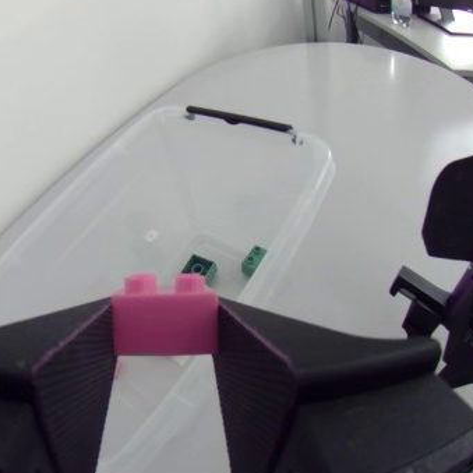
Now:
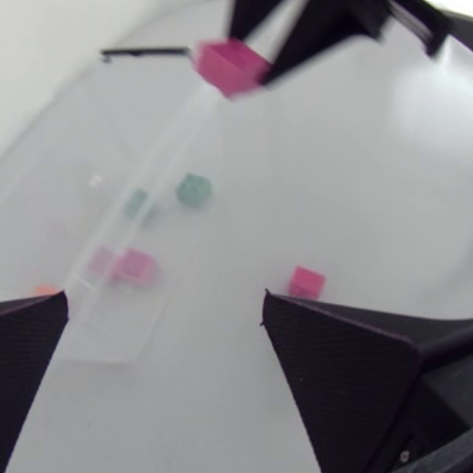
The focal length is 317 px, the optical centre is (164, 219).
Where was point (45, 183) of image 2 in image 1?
[94, 229]
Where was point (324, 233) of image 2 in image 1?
[381, 319]
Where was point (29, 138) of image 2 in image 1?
[78, 175]
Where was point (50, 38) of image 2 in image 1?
[109, 71]
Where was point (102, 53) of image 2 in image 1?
[187, 110]
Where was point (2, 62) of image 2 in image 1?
[57, 89]
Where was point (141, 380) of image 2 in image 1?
[187, 452]
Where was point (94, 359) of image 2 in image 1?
[138, 426]
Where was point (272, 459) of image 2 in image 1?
out of view
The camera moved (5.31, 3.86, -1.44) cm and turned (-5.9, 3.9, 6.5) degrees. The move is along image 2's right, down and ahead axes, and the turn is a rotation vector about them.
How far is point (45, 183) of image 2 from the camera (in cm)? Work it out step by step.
Same point in image 1: (94, 229)
Lens distortion: too large to triangulate
Depth by eye ≈ 49.4 cm
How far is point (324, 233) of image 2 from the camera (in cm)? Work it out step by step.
Same point in image 1: (381, 319)
Lens distortion: too large to triangulate
Depth by eye ≈ 31.6 cm
